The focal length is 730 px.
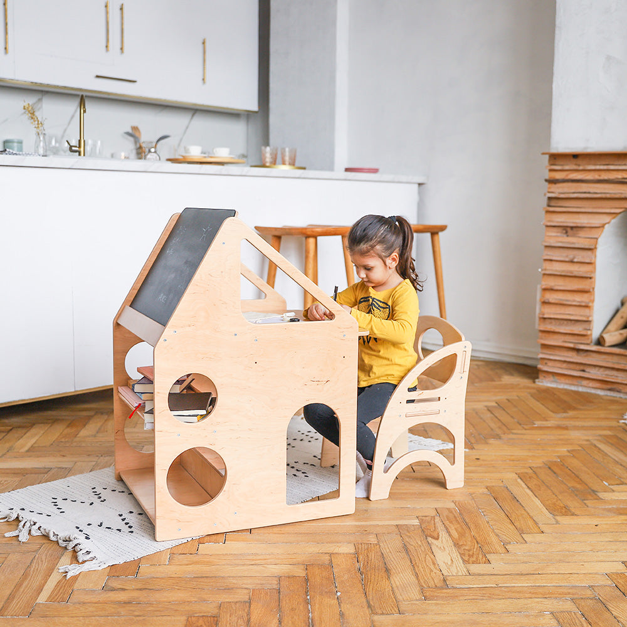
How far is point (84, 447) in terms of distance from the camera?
8.34ft

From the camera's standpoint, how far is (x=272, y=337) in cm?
186

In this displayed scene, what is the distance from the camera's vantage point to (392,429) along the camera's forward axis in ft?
6.86

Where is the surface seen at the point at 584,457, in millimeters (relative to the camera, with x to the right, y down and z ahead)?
(940, 500, 2525)

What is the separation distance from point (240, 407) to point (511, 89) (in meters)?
2.86

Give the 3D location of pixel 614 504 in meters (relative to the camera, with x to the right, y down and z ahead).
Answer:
(0.88, 0.56, 2.12)

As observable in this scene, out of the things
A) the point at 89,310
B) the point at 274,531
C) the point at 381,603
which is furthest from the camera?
the point at 89,310

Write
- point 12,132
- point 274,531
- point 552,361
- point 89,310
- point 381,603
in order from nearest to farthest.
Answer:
point 381,603, point 274,531, point 89,310, point 552,361, point 12,132

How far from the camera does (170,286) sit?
6.33 ft

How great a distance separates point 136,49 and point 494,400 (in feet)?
9.81

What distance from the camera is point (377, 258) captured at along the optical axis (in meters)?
2.20

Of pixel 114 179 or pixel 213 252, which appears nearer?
pixel 213 252

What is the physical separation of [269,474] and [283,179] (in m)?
1.92

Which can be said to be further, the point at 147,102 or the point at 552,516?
the point at 147,102

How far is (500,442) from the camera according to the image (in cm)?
267

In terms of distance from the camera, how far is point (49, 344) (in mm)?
2826

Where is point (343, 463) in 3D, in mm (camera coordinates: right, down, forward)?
(84, 411, 1995)

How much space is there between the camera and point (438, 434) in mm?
2770

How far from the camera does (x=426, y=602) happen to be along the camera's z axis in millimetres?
1575

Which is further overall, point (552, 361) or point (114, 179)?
point (552, 361)

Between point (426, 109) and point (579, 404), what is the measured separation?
2.04m

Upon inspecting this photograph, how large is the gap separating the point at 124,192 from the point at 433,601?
6.75ft

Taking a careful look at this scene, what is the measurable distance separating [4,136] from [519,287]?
3.13m
